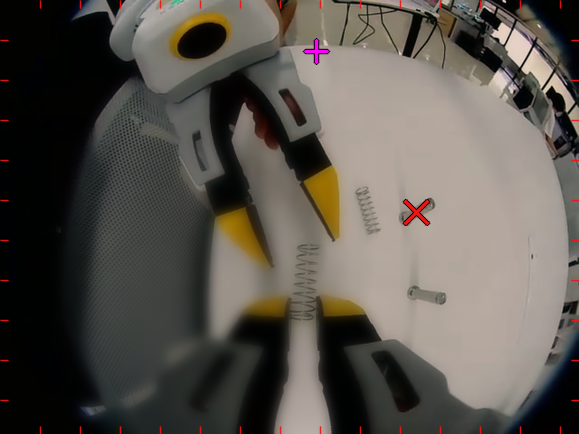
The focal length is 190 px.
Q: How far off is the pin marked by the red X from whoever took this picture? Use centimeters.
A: 16.4
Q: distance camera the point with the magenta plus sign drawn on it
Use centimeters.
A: 30.6
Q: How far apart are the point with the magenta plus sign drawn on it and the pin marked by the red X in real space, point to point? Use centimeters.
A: 39.2
